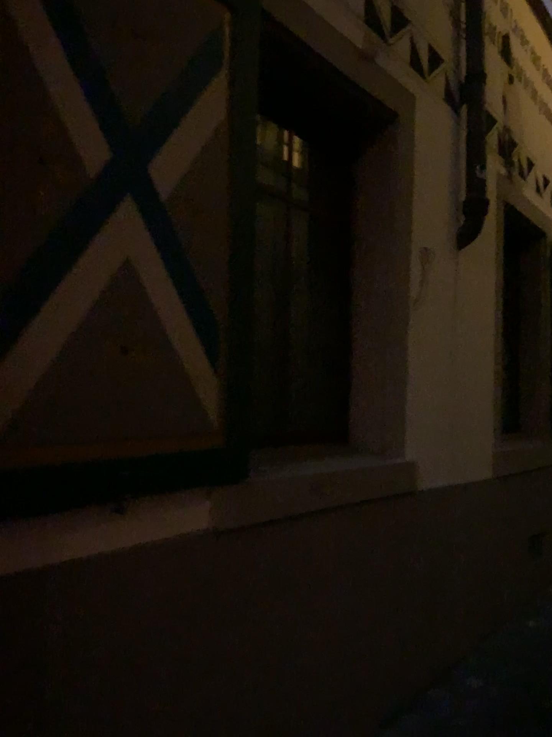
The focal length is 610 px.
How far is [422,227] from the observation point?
2.95 m

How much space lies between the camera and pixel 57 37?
4.46 feet

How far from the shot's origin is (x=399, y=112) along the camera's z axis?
2.75m

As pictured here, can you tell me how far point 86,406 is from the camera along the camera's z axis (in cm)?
141

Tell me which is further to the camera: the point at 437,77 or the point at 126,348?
the point at 437,77

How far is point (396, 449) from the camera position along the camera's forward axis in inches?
106

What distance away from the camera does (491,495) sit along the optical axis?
3.56m

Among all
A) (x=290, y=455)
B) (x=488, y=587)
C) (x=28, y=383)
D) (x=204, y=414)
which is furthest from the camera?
(x=488, y=587)

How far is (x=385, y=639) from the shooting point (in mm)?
2533

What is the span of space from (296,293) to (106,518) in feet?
4.46

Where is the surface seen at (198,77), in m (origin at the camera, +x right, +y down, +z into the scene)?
(-0.21, -0.78, 1.70)

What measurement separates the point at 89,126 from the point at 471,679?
9.17 ft

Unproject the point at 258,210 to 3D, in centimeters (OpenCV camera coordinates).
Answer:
(-6, -57, 234)

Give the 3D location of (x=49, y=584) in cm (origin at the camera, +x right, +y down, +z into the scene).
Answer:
(-50, 49, 135)

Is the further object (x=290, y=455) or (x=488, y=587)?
(x=488, y=587)

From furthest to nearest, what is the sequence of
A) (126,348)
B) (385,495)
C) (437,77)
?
1. (437,77)
2. (385,495)
3. (126,348)

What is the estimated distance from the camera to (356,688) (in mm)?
2346

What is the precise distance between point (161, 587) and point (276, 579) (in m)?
0.50

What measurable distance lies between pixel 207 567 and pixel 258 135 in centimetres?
185

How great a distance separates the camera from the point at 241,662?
6.00 ft

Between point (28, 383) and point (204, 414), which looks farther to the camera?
point (204, 414)

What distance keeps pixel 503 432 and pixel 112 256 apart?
3.66 meters

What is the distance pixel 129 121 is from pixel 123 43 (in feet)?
0.61
